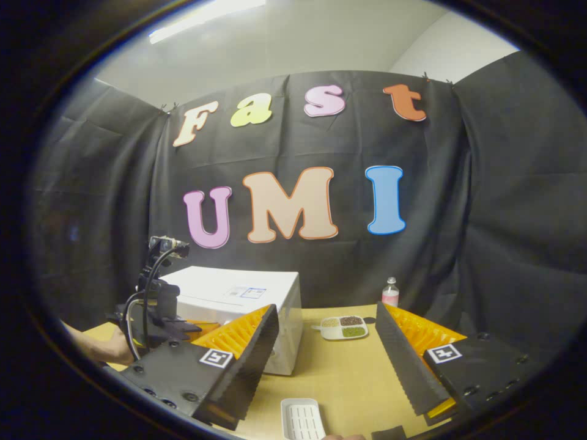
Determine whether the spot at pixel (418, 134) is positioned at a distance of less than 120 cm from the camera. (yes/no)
yes

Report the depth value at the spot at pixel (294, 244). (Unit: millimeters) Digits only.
762

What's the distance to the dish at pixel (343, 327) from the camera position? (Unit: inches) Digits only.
21.6

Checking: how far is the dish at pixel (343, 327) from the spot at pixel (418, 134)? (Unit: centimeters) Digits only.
93.2

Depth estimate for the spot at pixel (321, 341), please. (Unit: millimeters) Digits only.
503

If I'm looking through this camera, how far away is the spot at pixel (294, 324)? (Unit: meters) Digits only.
0.448

